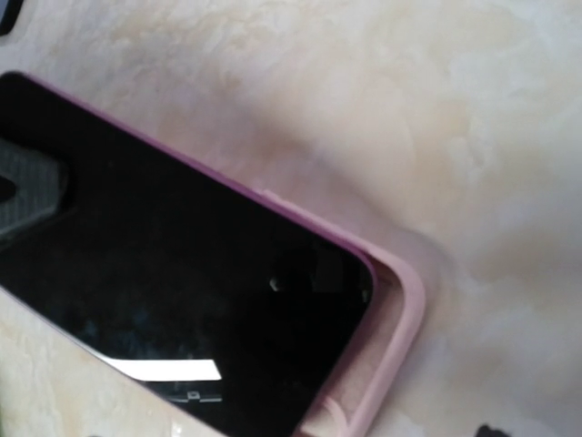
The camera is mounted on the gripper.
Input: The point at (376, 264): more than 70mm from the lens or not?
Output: Yes
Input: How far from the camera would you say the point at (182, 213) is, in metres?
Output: Roughly 0.132m from the viewpoint.
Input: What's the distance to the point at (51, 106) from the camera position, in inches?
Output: It's roughly 5.4in from the lens.
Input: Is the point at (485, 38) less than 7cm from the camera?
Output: No
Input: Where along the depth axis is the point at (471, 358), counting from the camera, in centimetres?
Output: Close to 11.9cm.
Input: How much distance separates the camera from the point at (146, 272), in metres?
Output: About 0.133m from the camera.
